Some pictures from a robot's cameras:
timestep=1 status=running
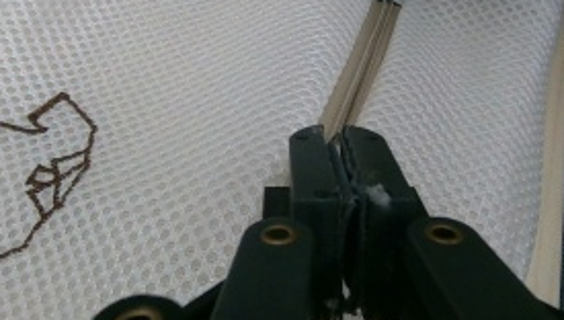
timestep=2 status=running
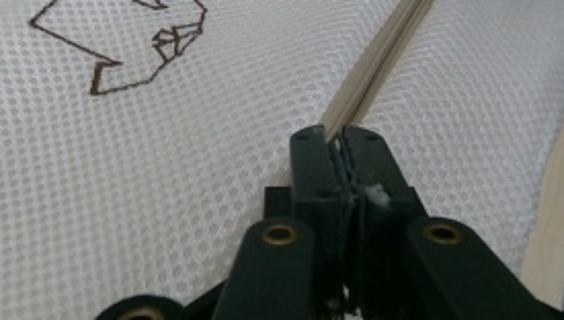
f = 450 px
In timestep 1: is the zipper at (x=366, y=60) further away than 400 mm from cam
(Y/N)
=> N.
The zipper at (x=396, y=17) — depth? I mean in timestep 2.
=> Roughly 191 mm from the viewpoint.
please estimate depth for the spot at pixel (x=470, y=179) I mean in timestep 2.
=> Its depth is about 158 mm.
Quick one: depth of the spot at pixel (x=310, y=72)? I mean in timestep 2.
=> It's roughly 172 mm from the lens.
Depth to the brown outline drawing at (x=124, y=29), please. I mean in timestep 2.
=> 177 mm, roughly.
